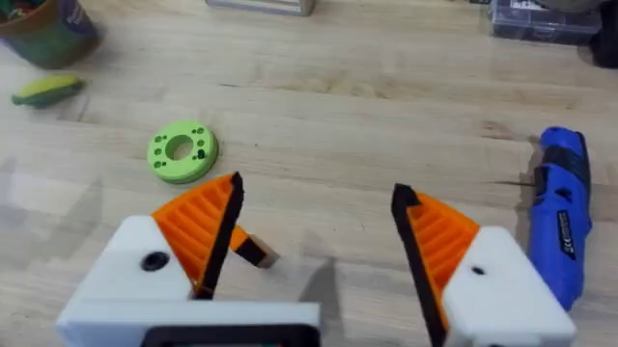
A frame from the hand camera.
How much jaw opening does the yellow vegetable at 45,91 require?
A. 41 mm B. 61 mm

A

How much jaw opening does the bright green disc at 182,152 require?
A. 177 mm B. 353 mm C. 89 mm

C

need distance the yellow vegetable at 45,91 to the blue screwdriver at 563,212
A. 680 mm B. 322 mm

A

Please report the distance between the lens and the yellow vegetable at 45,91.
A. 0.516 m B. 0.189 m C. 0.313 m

A

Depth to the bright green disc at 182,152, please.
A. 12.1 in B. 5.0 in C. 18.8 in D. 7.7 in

C

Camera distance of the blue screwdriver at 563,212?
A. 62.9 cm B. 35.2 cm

B

